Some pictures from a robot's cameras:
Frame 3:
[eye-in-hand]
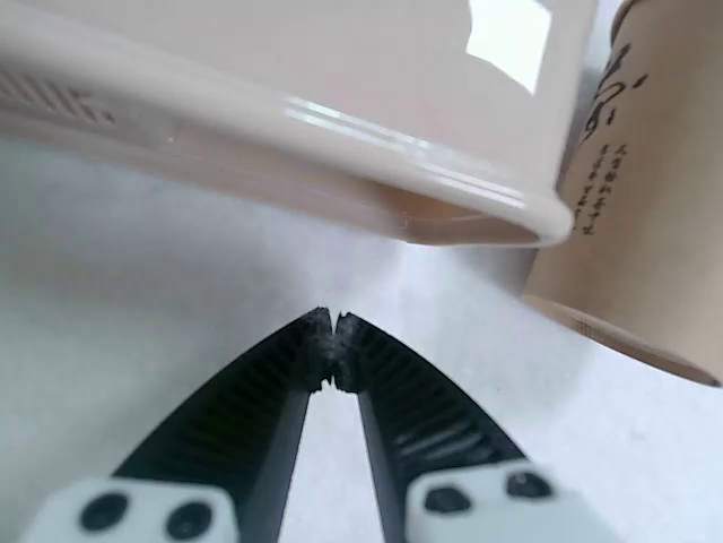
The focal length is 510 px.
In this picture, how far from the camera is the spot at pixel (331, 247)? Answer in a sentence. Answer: The distance between the camera and the spot at pixel (331, 247) comes out to 7.1 inches.
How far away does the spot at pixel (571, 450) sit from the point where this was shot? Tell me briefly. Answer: The spot at pixel (571, 450) sits 8.0 inches from the camera.
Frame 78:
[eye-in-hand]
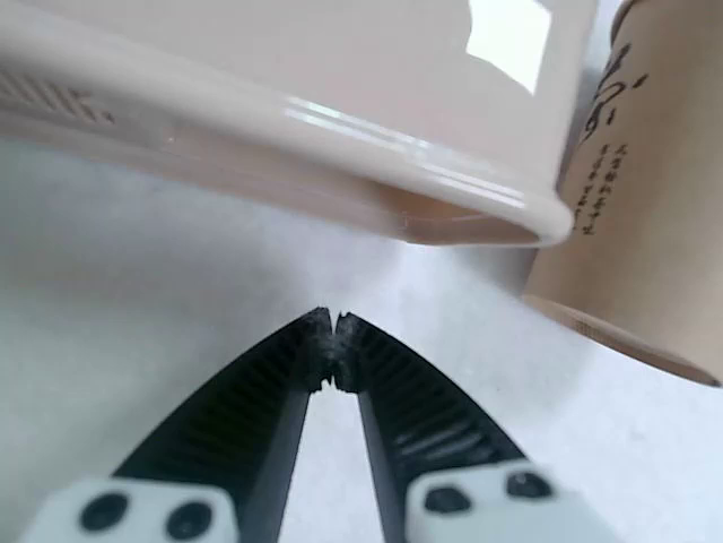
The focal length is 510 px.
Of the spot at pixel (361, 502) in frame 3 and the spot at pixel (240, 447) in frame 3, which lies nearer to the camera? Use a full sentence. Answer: Depth-wise, of the spot at pixel (361, 502) in frame 3 and the spot at pixel (240, 447) in frame 3, the nearer is the spot at pixel (240, 447) in frame 3.
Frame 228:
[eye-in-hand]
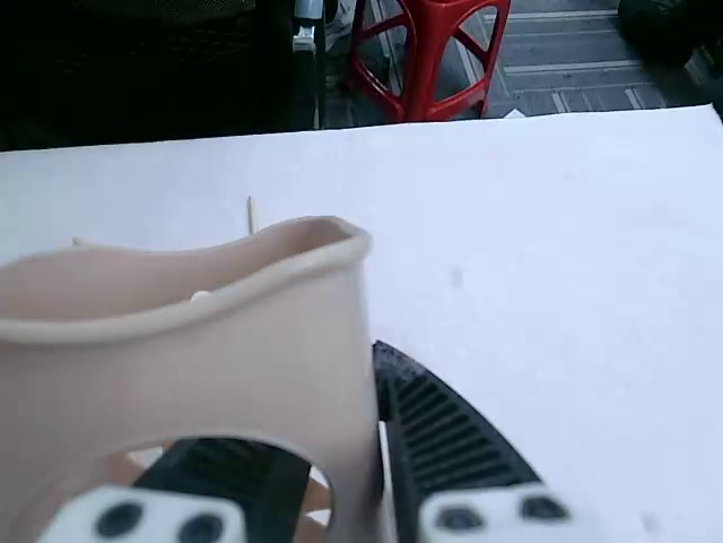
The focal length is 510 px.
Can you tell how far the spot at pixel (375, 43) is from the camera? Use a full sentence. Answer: The estimated depth of the spot at pixel (375, 43) from the camera is 64.3 inches.
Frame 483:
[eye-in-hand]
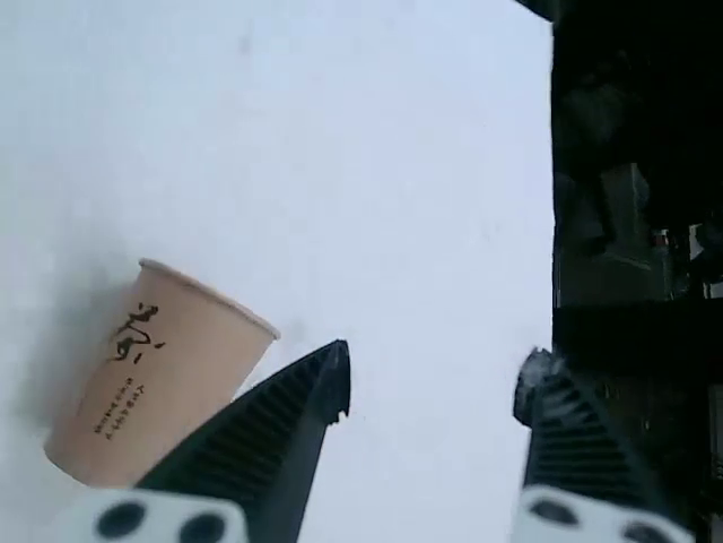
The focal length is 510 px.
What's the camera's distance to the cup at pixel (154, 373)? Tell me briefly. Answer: The cup at pixel (154, 373) sits 7.9 inches from the camera.
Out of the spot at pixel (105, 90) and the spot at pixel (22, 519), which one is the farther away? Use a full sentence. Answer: Between the spot at pixel (105, 90) and the spot at pixel (22, 519), the more distant from the lens is the spot at pixel (105, 90).
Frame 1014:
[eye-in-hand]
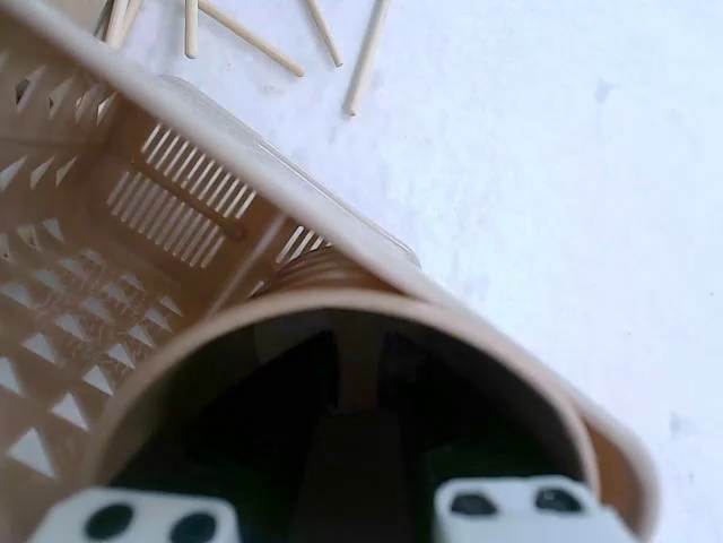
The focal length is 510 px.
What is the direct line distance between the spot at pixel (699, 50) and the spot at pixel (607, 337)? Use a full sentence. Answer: From the spot at pixel (699, 50) to the spot at pixel (607, 337) it is 7.5 inches.
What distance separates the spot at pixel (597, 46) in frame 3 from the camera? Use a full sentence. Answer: In camera coordinates, the spot at pixel (597, 46) in frame 3 has a depth of 8.1 inches.
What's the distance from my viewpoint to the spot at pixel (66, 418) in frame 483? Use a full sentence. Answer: Measured from the camera, the spot at pixel (66, 418) in frame 483 is 8.1 inches away.
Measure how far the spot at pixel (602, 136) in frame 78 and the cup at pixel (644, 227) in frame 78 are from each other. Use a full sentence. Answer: The estimated distance from the cup at pixel (644, 227) in frame 78 to the spot at pixel (602, 136) in frame 78 is 1.4 inches.
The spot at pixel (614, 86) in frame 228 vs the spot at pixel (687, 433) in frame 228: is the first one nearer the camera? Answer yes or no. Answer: No
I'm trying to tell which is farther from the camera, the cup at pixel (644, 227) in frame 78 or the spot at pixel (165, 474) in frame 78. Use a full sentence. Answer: Between the cup at pixel (644, 227) in frame 78 and the spot at pixel (165, 474) in frame 78, the more distant from the lens is the cup at pixel (644, 227) in frame 78.
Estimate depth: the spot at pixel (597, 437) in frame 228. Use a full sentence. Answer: The distance between the camera and the spot at pixel (597, 437) in frame 228 comes out to 14.5 inches.
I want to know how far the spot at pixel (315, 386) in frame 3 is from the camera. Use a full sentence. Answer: The picture puts the spot at pixel (315, 386) in frame 3 at a depth of 5.0 inches.
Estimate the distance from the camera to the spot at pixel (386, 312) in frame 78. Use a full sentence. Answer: From where the picture was taken, the spot at pixel (386, 312) in frame 78 is about 7.2 inches away.
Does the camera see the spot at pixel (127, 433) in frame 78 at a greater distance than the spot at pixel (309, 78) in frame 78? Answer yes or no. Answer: Yes
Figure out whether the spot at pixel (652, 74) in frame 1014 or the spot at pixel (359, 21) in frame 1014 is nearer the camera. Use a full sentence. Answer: Measured from the camera, the closer of the spot at pixel (359, 21) in frame 1014 and the spot at pixel (652, 74) in frame 1014 is the spot at pixel (359, 21) in frame 1014.
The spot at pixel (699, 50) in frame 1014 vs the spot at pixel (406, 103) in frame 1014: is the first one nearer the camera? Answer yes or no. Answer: No
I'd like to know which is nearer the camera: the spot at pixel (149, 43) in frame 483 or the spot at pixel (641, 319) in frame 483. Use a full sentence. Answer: Between the spot at pixel (149, 43) in frame 483 and the spot at pixel (641, 319) in frame 483, the one more in the foreground is the spot at pixel (149, 43) in frame 483.
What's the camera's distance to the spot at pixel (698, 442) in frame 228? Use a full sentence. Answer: Relative to the camera, the spot at pixel (698, 442) in frame 228 sits at a depth of 14.6 inches.
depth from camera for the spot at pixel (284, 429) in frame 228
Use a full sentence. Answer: The spot at pixel (284, 429) in frame 228 has a depth from the camera of 3.8 inches.
